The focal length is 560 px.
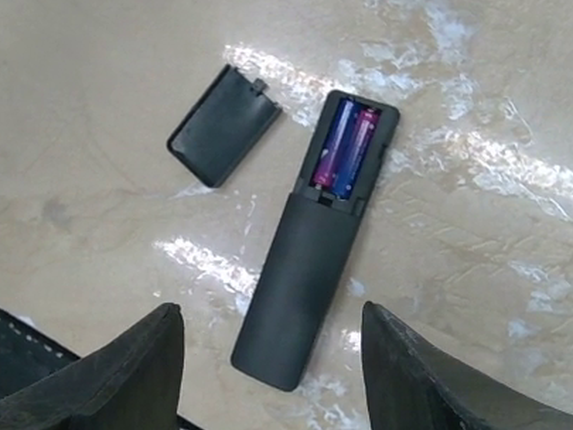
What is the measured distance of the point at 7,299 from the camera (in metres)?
0.337

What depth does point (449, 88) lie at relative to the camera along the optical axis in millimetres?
271

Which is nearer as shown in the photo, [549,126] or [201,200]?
[549,126]

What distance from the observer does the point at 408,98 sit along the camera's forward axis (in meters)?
0.276

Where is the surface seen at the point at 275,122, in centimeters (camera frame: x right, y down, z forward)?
(-0.6, -4.8, 29.4)

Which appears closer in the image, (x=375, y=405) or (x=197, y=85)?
(x=375, y=405)

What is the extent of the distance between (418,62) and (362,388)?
0.163 metres

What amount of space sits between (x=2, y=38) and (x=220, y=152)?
166mm

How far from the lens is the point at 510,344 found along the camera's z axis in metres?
0.258

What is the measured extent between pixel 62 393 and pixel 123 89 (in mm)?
261

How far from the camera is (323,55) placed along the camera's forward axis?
28.8cm

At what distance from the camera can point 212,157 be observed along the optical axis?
0.978 ft

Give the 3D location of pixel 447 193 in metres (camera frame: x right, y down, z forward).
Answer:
(0.077, -0.010, 0.269)

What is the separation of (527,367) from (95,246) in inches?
9.37

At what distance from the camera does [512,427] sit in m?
0.072

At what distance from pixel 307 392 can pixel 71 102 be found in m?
0.214

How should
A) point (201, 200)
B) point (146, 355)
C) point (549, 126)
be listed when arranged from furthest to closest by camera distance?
point (201, 200), point (549, 126), point (146, 355)

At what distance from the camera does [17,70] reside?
13.39 inches

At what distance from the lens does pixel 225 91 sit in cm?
29.7

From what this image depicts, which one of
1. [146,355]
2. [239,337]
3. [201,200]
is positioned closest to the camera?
[146,355]

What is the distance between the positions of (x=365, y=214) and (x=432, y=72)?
0.075 m

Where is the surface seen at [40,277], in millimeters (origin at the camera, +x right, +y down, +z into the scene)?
(-149, 38, 330)
